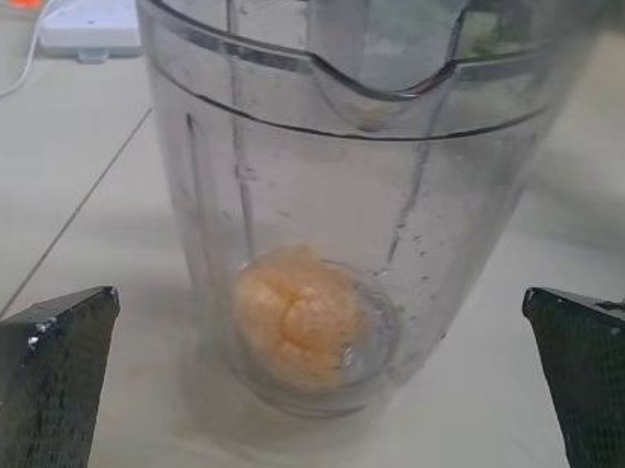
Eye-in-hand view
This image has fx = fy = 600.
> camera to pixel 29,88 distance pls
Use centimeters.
~43.7 centimeters.
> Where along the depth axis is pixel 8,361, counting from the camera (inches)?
~2.5 inches.
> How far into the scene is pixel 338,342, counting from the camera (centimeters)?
~21.0 centimeters.
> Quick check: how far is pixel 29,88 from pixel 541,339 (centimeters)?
~44.1 centimeters.
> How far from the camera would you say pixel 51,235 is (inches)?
~12.8 inches.
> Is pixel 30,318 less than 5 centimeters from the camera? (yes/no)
No.
